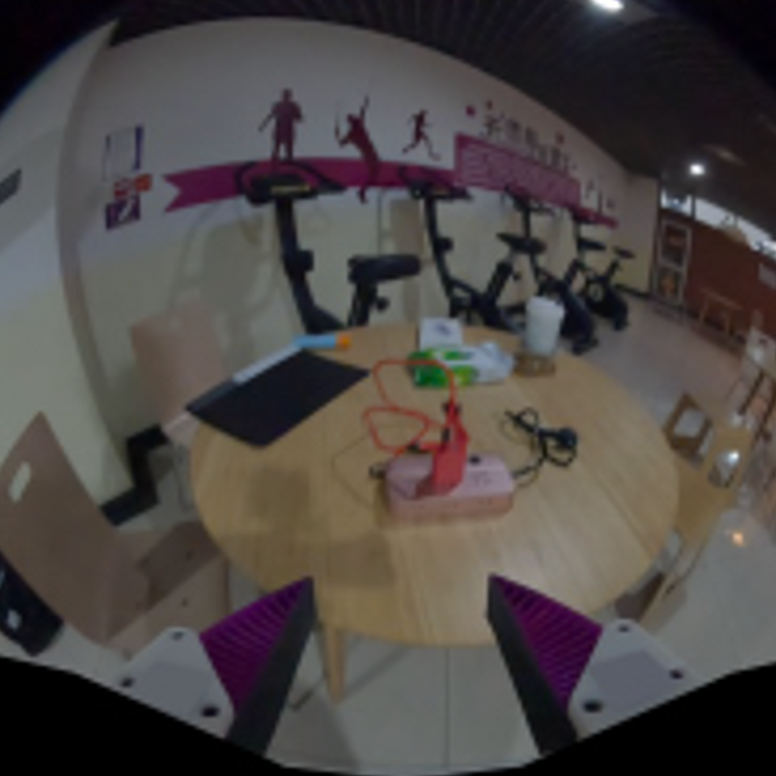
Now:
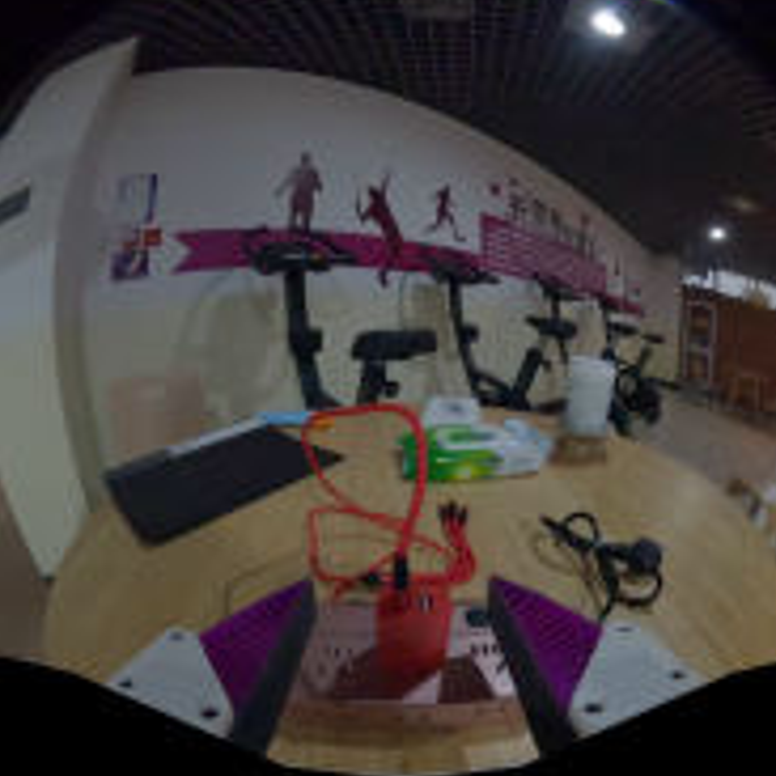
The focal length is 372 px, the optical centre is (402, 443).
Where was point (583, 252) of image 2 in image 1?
[557, 167]
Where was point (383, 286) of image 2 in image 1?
[362, 203]
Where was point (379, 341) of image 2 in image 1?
[372, 268]
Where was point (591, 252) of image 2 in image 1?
[565, 167]
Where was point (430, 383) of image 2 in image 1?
[407, 289]
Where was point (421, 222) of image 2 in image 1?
[398, 144]
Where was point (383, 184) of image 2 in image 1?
[362, 111]
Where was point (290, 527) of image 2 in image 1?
[353, 422]
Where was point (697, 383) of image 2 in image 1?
[668, 297]
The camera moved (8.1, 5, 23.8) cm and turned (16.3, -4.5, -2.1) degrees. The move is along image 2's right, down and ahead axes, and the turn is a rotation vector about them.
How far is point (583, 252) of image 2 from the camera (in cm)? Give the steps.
Same point in image 1: (557, 167)
Lens distortion: too large to triangulate
Depth ≈ 354.6 cm
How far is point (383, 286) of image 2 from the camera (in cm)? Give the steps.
Same point in image 1: (362, 203)
Lens distortion: too large to triangulate
Depth ≈ 218.1 cm
